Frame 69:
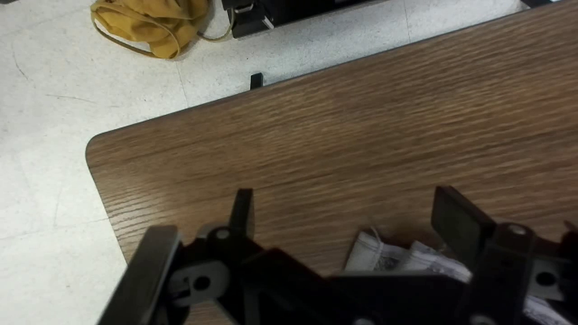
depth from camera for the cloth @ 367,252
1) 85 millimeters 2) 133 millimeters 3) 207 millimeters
3
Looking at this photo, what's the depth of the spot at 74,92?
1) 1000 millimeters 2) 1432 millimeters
1
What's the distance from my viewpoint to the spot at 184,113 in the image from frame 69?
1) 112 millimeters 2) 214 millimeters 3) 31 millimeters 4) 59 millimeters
2
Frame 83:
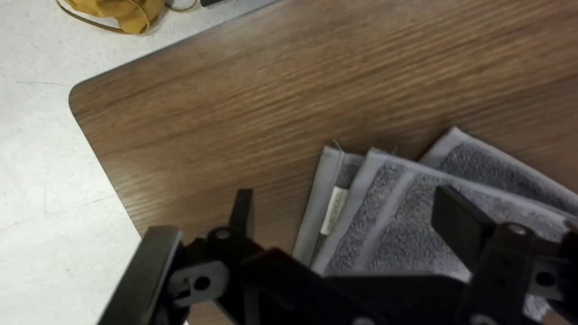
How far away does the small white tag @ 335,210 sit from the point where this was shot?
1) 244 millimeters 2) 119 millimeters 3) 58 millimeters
1
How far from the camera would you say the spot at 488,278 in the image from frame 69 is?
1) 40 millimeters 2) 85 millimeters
2
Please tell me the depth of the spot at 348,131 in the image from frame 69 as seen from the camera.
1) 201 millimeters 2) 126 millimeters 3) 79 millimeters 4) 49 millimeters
1
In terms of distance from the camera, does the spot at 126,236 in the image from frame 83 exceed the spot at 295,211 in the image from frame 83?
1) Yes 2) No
1
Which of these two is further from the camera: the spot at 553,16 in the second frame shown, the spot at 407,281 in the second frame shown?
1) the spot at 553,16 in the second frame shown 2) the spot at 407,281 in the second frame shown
1
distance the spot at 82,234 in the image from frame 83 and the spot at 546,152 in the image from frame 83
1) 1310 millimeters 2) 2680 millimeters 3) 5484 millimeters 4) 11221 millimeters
1
